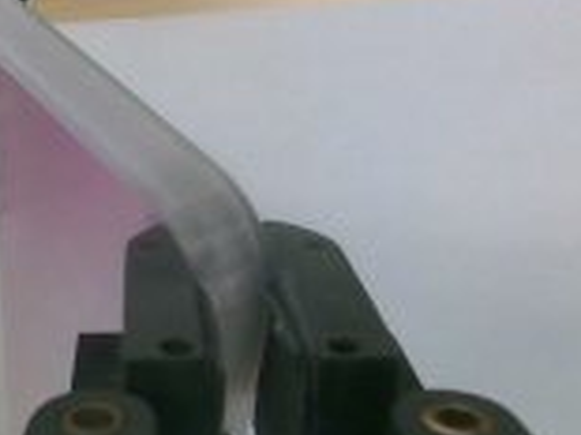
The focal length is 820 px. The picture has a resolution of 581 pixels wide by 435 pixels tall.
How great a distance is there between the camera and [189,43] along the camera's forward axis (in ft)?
1.49

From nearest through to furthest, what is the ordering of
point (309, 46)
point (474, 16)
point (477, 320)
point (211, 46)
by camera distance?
point (477, 320) → point (474, 16) → point (309, 46) → point (211, 46)

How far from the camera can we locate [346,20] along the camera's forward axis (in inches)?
16.33

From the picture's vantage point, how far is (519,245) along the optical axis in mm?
285

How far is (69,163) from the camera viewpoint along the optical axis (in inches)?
5.89

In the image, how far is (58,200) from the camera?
157 mm

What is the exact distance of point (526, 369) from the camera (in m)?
0.25

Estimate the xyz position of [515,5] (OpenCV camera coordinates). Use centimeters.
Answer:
(9.5, -9.2, 37.8)

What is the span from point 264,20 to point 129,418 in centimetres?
39.6

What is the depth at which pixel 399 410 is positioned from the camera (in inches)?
2.88

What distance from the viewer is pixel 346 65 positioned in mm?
388

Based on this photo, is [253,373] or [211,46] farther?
[211,46]

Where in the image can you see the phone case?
(50, 208)

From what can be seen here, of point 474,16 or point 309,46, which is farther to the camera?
point 309,46

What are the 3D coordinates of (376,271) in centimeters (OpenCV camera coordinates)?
(2.9, 1.9, 29.7)

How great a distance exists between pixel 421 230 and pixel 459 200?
0.059 ft

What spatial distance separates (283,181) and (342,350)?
26.9cm

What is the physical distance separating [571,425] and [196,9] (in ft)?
1.24
